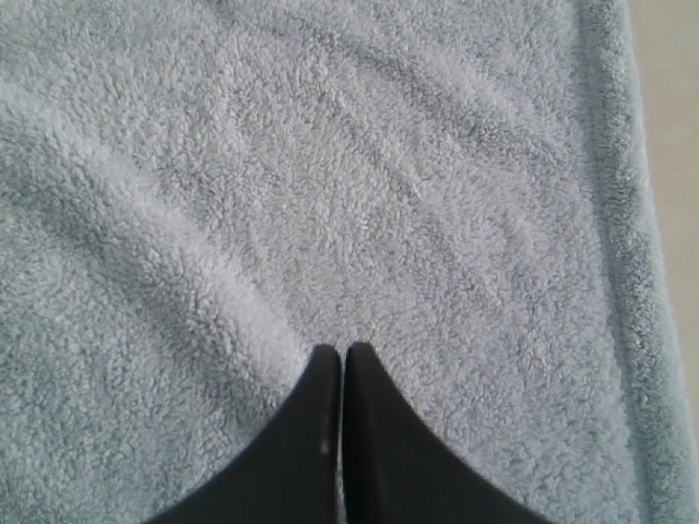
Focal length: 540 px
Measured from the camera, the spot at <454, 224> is 21.0 centimeters away.
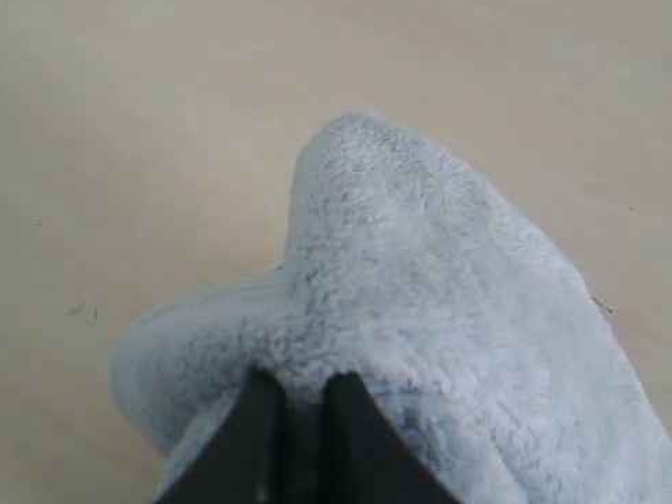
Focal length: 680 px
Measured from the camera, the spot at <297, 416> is 10.8 centimeters away.
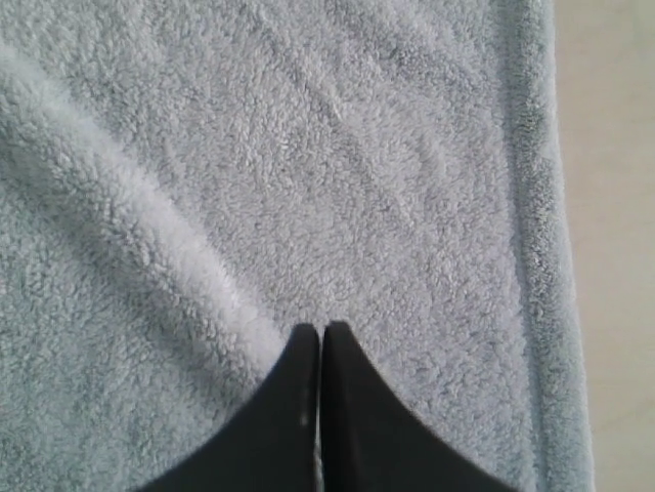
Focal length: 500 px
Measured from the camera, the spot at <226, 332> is 18.0 centimeters away.
